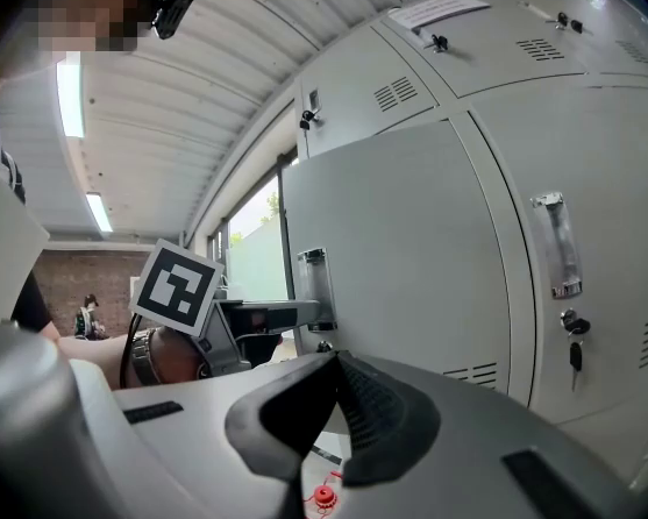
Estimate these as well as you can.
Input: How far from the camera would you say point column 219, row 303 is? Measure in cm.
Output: 13.9 centimeters
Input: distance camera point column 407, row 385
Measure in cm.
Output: 5.7 centimeters
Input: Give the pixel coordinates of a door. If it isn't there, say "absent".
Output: column 411, row 244
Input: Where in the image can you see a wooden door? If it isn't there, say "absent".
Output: absent
